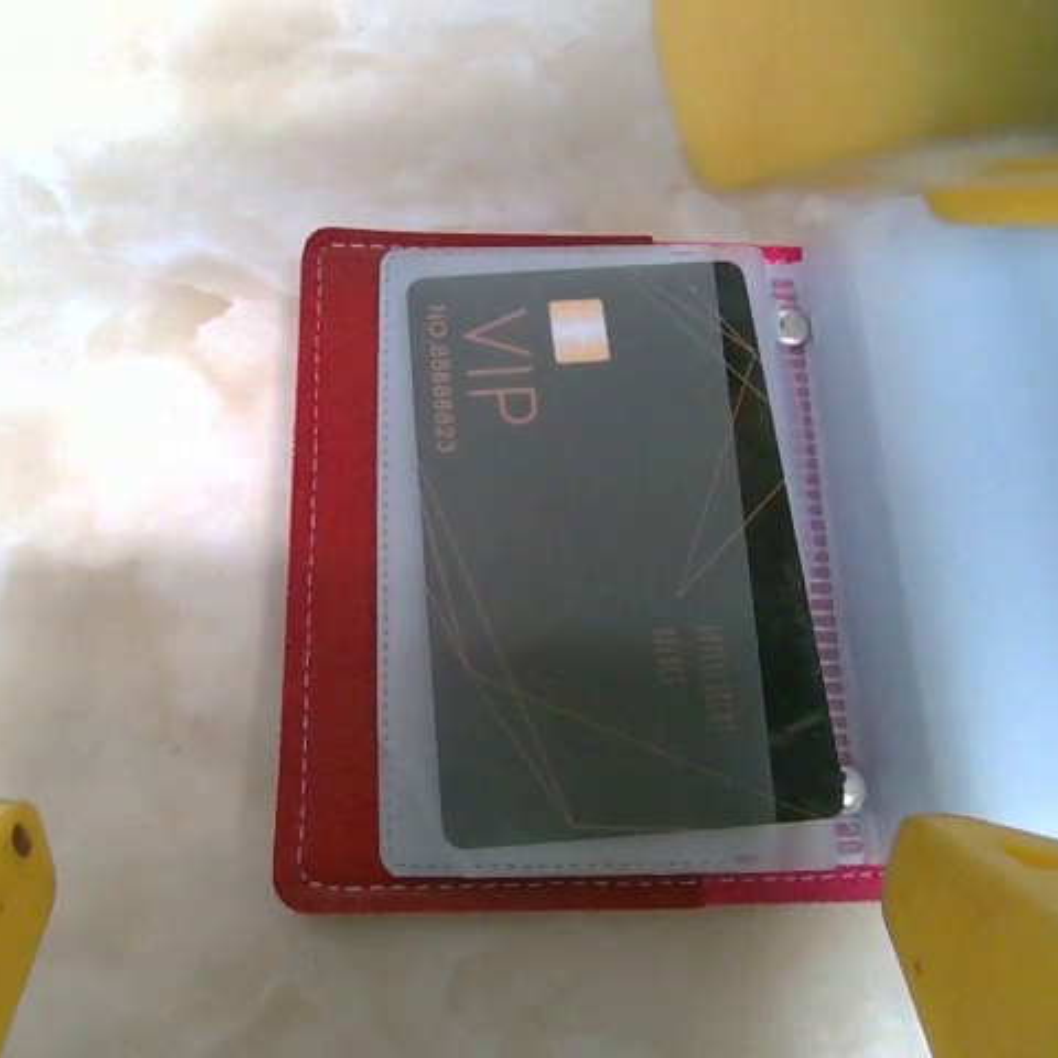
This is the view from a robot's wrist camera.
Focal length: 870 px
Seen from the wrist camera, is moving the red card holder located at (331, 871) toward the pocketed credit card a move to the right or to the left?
Right.
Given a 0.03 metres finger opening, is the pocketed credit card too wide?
Yes.
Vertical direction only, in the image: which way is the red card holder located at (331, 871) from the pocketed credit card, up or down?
Down.
